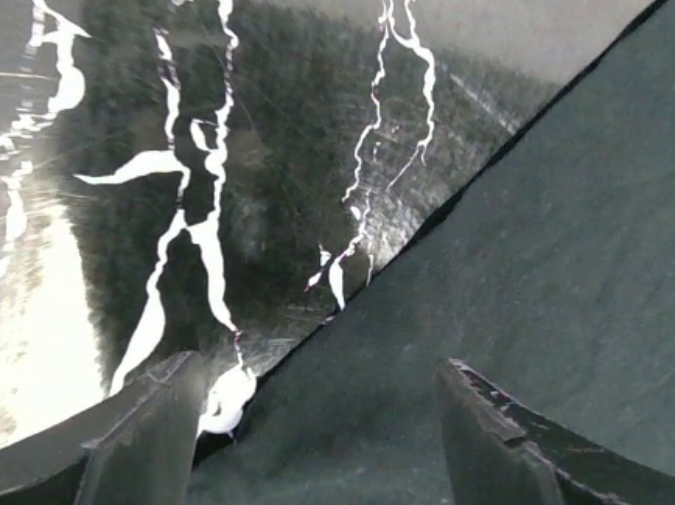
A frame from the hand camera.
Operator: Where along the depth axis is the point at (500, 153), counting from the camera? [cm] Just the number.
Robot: 15.9
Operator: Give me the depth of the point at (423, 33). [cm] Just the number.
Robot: 14.7
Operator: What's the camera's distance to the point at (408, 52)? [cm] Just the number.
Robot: 14.7
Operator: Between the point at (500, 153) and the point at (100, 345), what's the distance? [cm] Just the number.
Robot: 11.2
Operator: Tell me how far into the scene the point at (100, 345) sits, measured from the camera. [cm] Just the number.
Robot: 14.7
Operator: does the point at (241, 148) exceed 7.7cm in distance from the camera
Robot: Yes.
